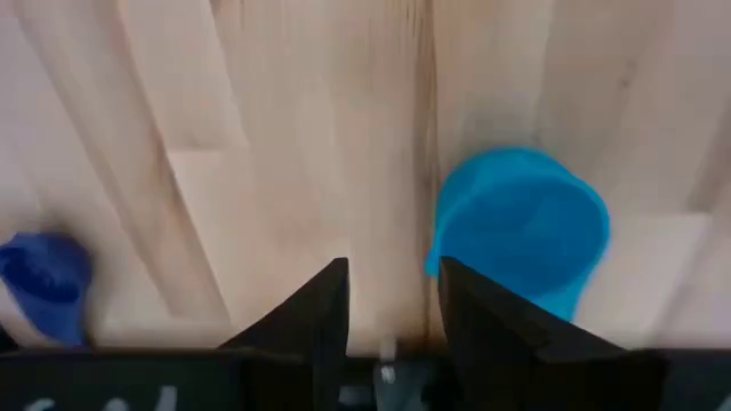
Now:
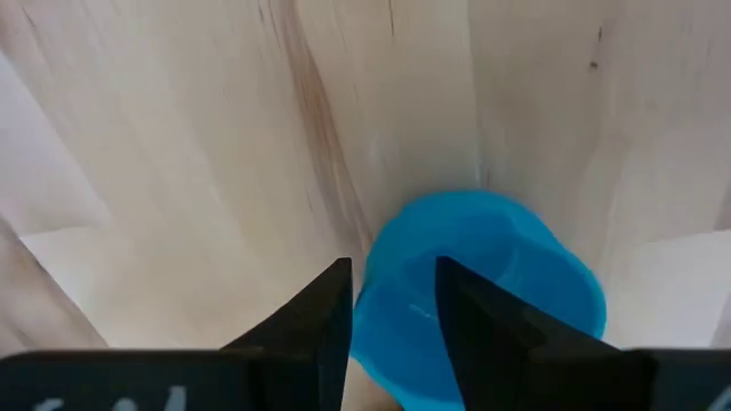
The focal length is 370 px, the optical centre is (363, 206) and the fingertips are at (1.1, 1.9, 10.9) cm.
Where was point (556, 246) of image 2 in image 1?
[579, 182]
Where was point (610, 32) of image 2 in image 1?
[639, 63]
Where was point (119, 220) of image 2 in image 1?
[251, 148]
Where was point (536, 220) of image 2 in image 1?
[565, 171]
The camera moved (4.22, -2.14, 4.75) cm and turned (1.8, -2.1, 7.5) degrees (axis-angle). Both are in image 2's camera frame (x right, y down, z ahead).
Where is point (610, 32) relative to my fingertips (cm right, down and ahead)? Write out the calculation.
Match in image 1: (639, 63)
Lens distortion: small
With the camera's turn undone = (639, 63) rotated by (-1.8, 2.1, -7.5) degrees = (636, 36)
Parallax in x = 636 - 610 = 26 px
Pixels from centre = 636 - 363 = 273 px
Depth = (focal length × move right - pixels from centre × move ahead) / parallax = (370 × 4.22 - 273 × 4.75) / 26 = (1561.4 - 1296.75) / 26 = 264.65 / 26 = 10.2 cm
Right of the camera ≈ 6.9 cm
Down from the camera ≈ -4.9 cm
Offset = (right, down, depth) - fingertips = (6.9, -4.9, 10.2) - (1.1, 1.9, 10.9) = (5.8, -6.8, -0.7) cm
Between the fingers? no
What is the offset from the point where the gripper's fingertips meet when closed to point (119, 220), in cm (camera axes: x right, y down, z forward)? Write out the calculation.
Match in image 1: (251, 148)
Lens distortion: small
With the camera's turn undone = (251, 148) rotated by (-1.8, 2.1, -7.5) degrees = (260, 174)
Parallax in x = 260 - 119 = 141 px
Pixels from centre = 260 - 363 = -103 px
Depth = (focal length × move right - pixels from centre × move ahead) / parallax = (370 × 4.22 - (-103) × 4.75) / 141 = (1561.4 - (-489.25)) / 141 = 2050.65 / 141 = 14.5 cm
Right of the camera = (x - centre x) × depth / focal length = (119 - 363) × 14.5 / 370 = -9.6 cm
Down from the camera = (y - centre y) × depth / focal length = (220 - 206) × 14.5 / 370 = 0.5 cm
Offset = (right, down, depth) - fingertips = (-9.6, 0.5, 14.5) - (1.1, 1.9, 10.9) = (-10.7, -1.4, 3.6) cm
Between the fingers? no
